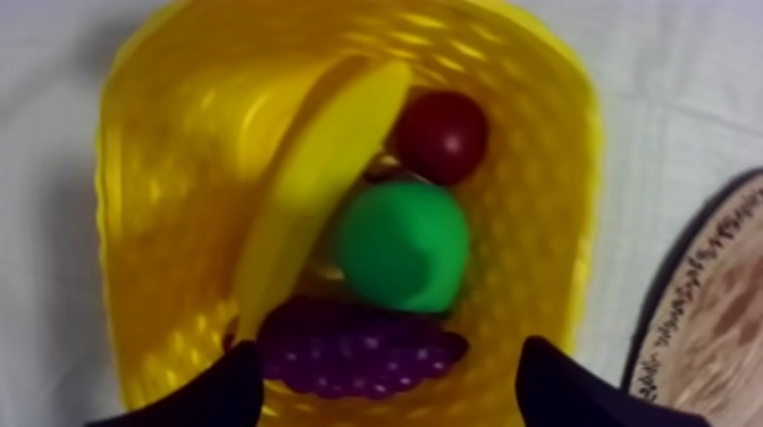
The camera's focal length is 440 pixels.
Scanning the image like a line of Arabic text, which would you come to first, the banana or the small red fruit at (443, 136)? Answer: The small red fruit.
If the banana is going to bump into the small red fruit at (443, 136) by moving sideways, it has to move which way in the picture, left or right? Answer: Right.
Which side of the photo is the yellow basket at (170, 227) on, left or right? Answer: Left.
